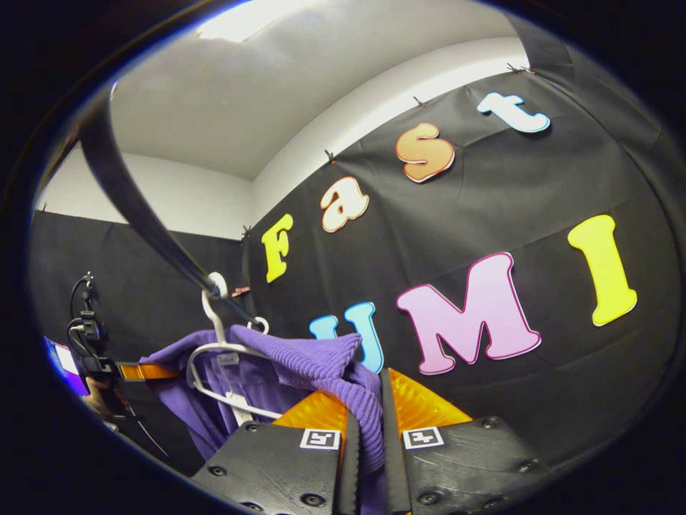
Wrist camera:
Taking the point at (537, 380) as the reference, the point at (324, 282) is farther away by 54.3 cm.
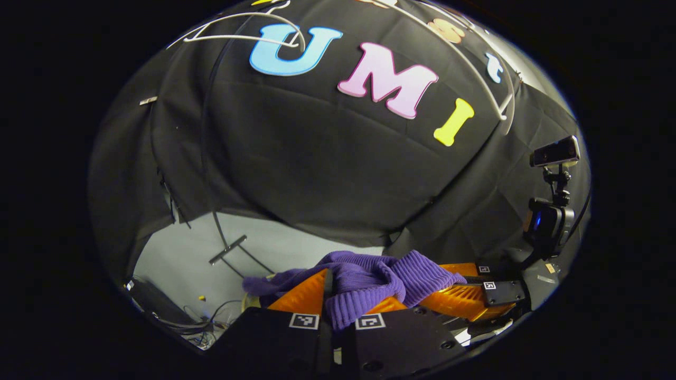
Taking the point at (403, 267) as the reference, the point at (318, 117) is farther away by 44.2 cm.
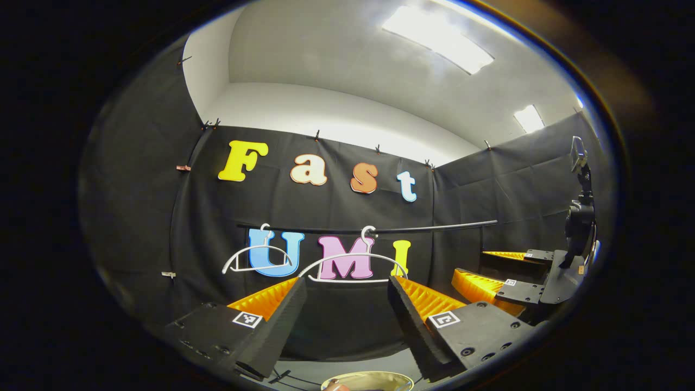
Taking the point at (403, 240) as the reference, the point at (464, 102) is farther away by 54.2 cm.
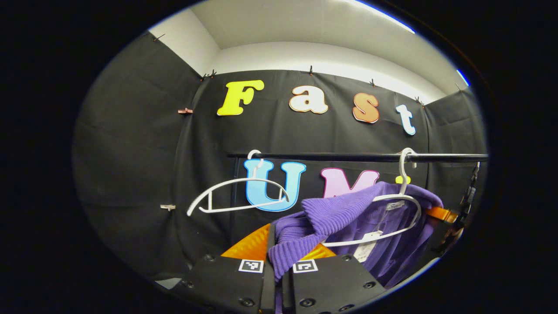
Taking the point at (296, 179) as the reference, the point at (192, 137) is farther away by 11.0 cm.
